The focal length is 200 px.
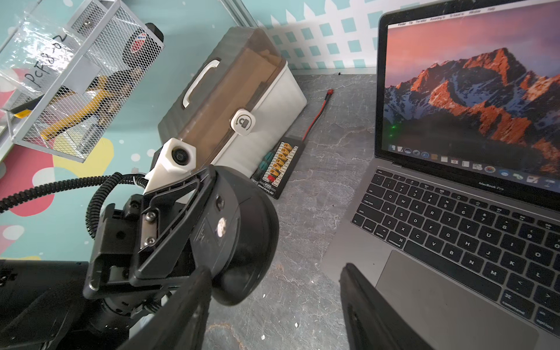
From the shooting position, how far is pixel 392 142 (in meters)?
0.326

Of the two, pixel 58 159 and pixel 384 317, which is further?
pixel 58 159

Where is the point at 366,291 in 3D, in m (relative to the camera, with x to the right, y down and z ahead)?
(0.035, 0.043, 0.074)

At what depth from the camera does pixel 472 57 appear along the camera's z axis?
8.30 inches

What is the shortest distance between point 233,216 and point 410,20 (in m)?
0.287

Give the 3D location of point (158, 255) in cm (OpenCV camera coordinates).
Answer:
(-7.8, 5.4, 13.1)

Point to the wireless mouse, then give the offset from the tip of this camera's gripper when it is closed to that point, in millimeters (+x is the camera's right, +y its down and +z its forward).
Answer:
(239, 230), offset (-18, -23, 0)

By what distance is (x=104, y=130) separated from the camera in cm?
35.7

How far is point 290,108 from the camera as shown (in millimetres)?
505

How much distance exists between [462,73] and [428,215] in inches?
6.92

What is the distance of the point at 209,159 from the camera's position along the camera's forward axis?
44.2 centimetres

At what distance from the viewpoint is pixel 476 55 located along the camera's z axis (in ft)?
0.683

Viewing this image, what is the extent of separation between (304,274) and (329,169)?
0.200 meters

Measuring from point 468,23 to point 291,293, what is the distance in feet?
1.375

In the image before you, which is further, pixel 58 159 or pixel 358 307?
pixel 58 159

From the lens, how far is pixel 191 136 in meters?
0.411

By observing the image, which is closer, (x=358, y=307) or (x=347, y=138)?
(x=358, y=307)

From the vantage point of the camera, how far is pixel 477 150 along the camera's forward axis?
0.824 ft
